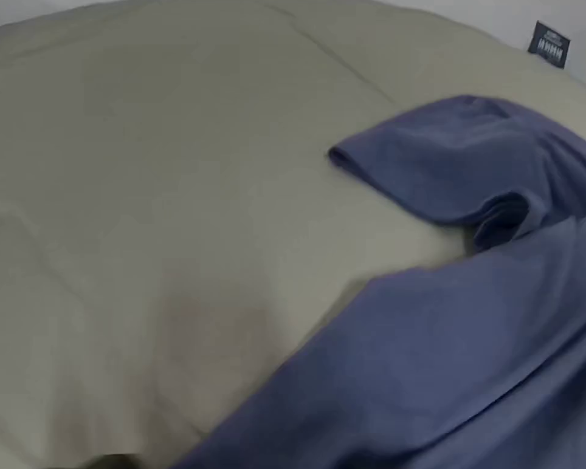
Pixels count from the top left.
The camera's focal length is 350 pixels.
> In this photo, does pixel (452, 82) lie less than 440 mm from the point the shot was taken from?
yes
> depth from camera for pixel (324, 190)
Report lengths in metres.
0.18 m
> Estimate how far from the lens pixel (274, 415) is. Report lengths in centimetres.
12 cm
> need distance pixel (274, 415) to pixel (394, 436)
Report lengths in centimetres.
5 cm
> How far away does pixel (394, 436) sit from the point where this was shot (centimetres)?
12 cm
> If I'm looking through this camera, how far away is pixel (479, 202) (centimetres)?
17 cm
